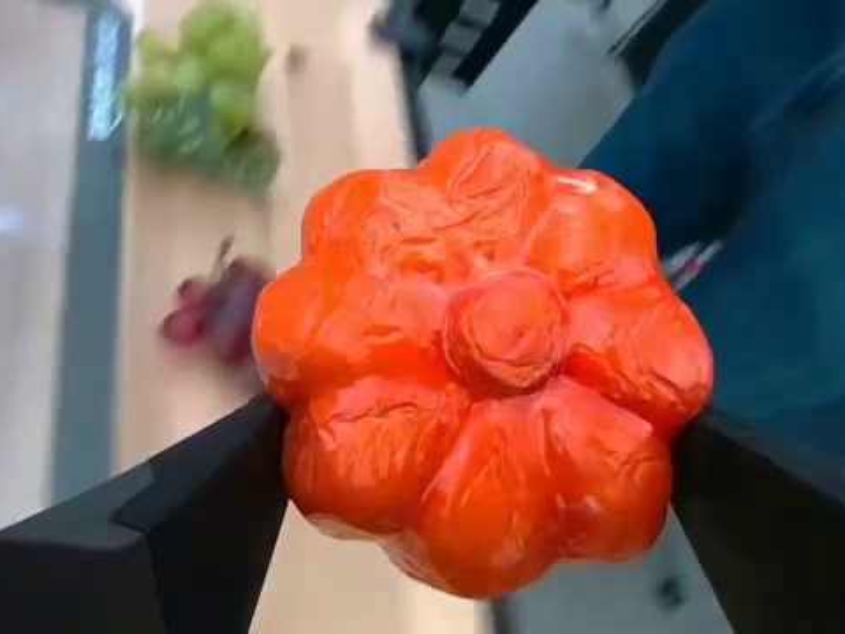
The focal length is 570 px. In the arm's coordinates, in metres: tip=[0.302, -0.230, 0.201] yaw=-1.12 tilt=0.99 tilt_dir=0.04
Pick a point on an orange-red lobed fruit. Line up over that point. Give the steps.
Orange-red lobed fruit: pixel (481, 353)
Spot straight below the gripper: (474, 421)
Error right in the picture: about -0.017 m
Error up in the picture: about -0.002 m
Picture right, in the arm's axes = (cos(yaw), sin(yaw)) = (cos(-1.12), sin(-1.12)) = (0.436, -0.900)
Picture up, in the arm's axes = (-sin(yaw), cos(yaw)) = (0.900, 0.436)
Move = error right * picture right + error up * picture up = -0.017 * (0.436, -0.900) + (-0.002) * (0.900, 0.436) = (-0.009, 0.014) m
Goal = tip + move = (0.302, -0.230) + (-0.009, 0.014) = (0.293, -0.216) m
Distance to move = sqrt((-0.009)^2 + 0.014^2) = 0.017 m
Lined up to begin with (within 0.02 m)? 0.017 < 0.02, so yes
